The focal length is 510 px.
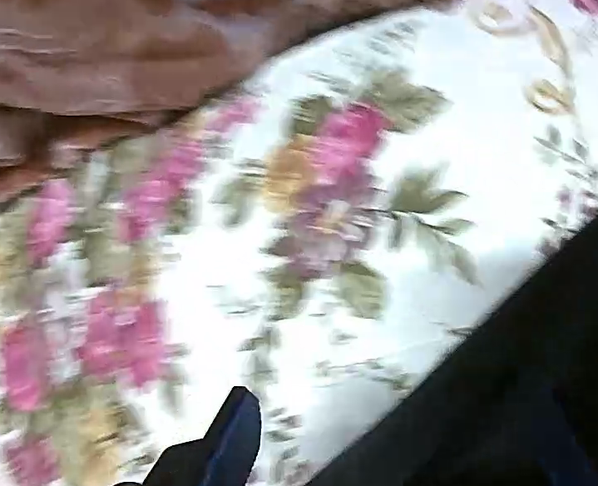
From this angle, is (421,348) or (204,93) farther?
(204,93)

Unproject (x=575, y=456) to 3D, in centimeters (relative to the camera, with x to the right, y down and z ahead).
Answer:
(5.0, 4.0, 8.0)

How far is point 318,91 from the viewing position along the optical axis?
0.202 meters

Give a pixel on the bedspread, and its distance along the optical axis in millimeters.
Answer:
[314,211], 180 millimeters

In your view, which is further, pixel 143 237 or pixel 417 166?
pixel 143 237

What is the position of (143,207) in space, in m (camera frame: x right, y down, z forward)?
(-0.073, -0.017, 0.233)

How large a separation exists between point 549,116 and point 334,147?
77 mm

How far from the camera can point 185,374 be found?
18.7cm

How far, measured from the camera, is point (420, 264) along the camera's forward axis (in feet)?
0.507

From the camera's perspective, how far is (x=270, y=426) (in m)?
0.162

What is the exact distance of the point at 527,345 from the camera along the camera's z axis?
12.8 cm

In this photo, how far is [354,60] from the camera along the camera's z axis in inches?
7.83

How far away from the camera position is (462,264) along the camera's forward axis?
0.486ft

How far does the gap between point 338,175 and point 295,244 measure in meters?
0.028

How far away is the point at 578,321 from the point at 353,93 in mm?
118

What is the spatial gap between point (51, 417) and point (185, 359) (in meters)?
0.101

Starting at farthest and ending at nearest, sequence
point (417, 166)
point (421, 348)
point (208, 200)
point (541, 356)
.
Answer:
point (208, 200) → point (417, 166) → point (421, 348) → point (541, 356)

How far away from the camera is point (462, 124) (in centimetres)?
16.4
